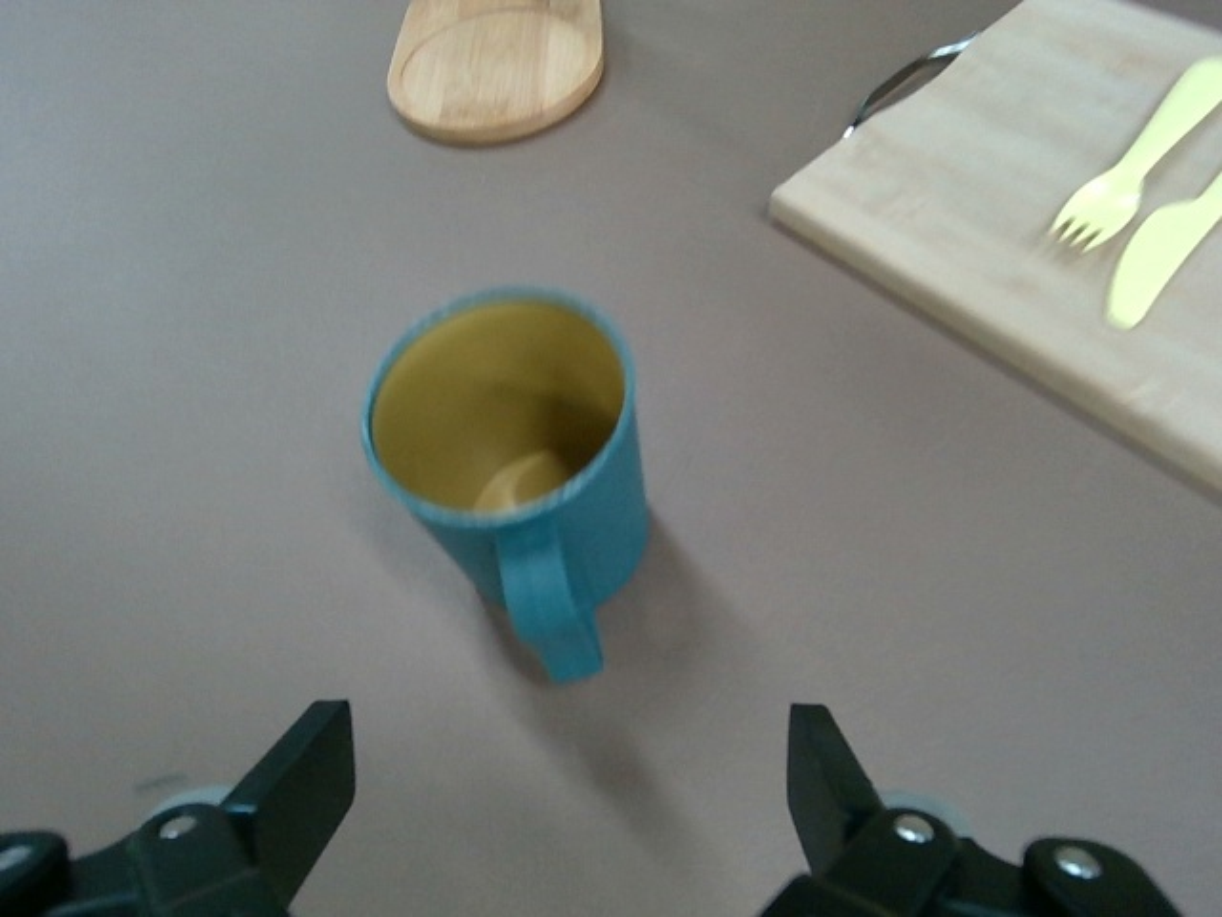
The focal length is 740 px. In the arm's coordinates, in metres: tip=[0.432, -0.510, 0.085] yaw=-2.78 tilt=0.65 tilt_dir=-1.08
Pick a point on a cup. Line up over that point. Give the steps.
Cup: pixel (508, 451)
Going straight down, the gripper lands at: (620, 804)
Error right in the image ≈ -0.040 m
Error up in the image ≈ 0.132 m
Image right, in the arm's axes = (cos(yaw), sin(yaw)) = (cos(-2.78), sin(-2.78)) = (-0.935, -0.354)
Image up, in the arm's axes = (-sin(yaw), cos(yaw)) = (0.354, -0.935)
Move = error right · image right + error up · image up = -0.040 · (-0.935, -0.354) + 0.132 · (0.354, -0.935) = (0.084, -0.109) m
Goal = tip + move = (0.432, -0.510) + (0.084, -0.109) = (0.516, -0.619) m
Distance to move = √(0.084² + (-0.109)²) = 0.138 m
Lined up to begin with (within 0.02 m)? 0.138 ≥ 0.02, so no
